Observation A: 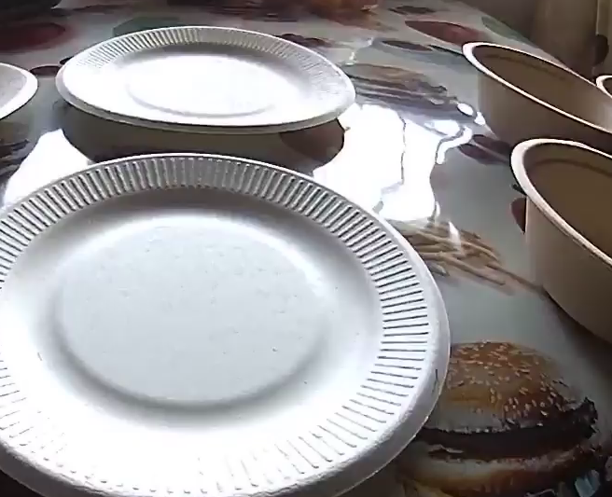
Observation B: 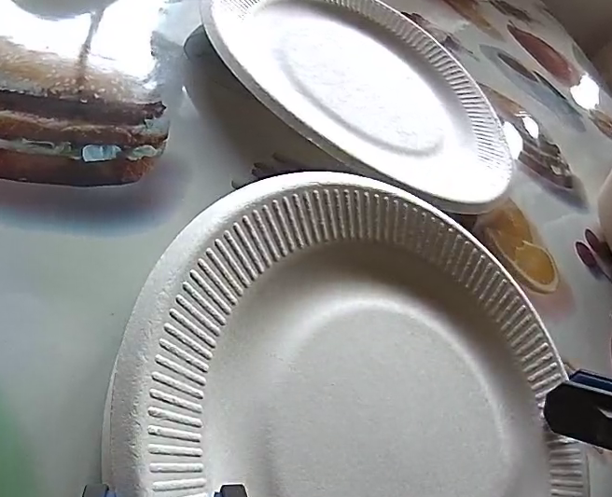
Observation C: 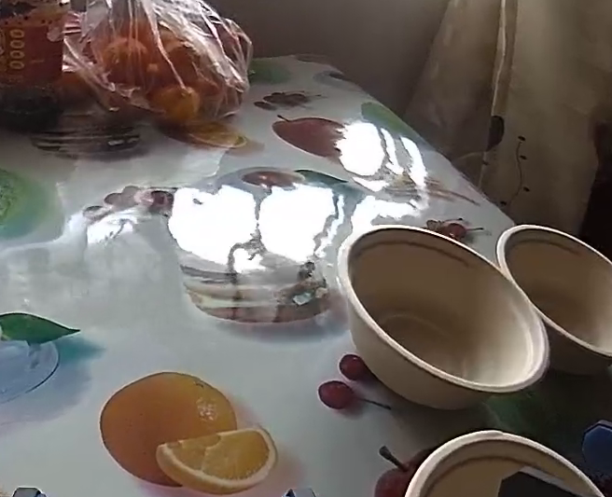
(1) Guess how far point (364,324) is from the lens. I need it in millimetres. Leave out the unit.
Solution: 273
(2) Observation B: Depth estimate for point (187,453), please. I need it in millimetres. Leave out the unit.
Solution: 123
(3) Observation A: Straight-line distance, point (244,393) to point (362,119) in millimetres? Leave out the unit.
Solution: 226
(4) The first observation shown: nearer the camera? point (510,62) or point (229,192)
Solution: point (229,192)
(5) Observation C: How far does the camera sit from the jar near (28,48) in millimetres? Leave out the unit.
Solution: 402
